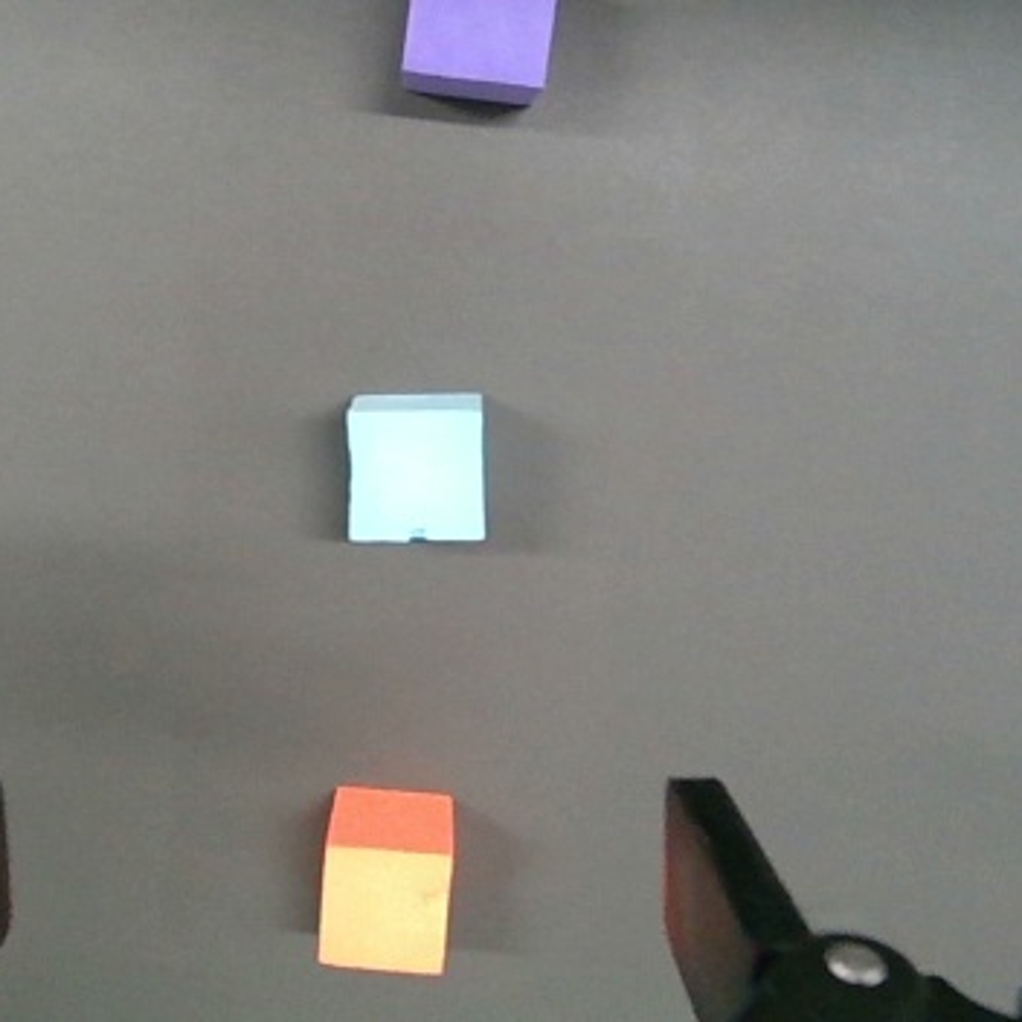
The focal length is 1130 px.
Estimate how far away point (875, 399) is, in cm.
54.7
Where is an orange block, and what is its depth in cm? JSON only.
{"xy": [387, 881], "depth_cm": 53.2}
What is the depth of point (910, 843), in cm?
57.9
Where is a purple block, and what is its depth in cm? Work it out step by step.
Position in the image: (483, 13)
Edges: (407, 8), (553, 27)
Apparent size = sqrt((553 - 407)**2 + (27 - 8)**2) = 147 px
Actual size ~ 6.3 cm
Depth = focal length * actual size / apparent size = 1130 * 6.3 / 147 = 48.4 cm
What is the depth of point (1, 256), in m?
0.555
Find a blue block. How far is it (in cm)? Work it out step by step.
Position in the image: (416, 465)
Edges: (346, 467), (486, 467)
Apparent size = 486 - 346 = 140 px
Actual size ~ 6.2 cm
Depth = focal length * actual size / apparent size = 1130 * 6.2 / 140 = 50.0 cm
